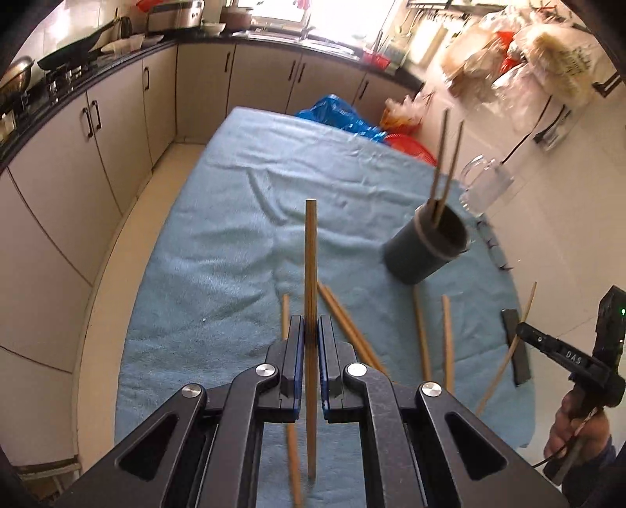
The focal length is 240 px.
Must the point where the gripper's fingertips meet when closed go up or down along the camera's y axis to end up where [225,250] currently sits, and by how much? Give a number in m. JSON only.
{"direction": "up", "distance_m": 0.047}

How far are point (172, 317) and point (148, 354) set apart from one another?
1.85 inches

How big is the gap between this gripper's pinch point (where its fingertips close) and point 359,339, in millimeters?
143

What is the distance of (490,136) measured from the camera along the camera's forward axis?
2.019 feet

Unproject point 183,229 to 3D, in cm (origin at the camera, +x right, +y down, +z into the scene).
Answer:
(-15.3, -3.8, 25.8)

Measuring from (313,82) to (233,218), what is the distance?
4.022ft

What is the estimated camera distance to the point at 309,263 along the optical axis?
10.6 centimetres

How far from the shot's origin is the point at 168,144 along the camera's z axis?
122.6 centimetres

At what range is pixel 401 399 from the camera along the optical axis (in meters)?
0.07

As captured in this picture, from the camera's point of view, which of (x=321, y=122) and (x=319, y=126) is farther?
(x=321, y=122)

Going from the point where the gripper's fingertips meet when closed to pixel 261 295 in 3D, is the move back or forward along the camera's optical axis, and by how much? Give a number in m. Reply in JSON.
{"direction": "forward", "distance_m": 0.118}

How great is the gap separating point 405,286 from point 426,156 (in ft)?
2.68

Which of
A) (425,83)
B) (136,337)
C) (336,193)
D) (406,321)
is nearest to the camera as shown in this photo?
(136,337)

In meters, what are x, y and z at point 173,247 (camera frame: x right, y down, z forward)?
(-0.157, -0.015, 0.242)

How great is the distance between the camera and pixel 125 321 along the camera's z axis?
2.465 ft

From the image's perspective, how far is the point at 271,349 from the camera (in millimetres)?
94

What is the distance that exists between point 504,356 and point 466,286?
0.16m

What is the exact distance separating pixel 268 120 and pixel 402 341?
48.0 cm

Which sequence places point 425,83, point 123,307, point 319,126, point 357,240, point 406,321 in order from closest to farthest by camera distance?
point 406,321 < point 357,240 < point 319,126 < point 123,307 < point 425,83

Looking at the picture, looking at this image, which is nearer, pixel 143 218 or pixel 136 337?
pixel 136 337

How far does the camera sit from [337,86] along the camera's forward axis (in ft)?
3.57

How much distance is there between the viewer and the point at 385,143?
0.71 metres

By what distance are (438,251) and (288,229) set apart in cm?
18.7

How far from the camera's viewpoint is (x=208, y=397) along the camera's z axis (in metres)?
0.07

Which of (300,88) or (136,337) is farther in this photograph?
(300,88)

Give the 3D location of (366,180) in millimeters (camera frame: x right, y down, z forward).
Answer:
(102, -148, 419)

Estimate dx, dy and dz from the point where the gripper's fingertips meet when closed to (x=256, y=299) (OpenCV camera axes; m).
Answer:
(-0.058, 0.006, 0.115)
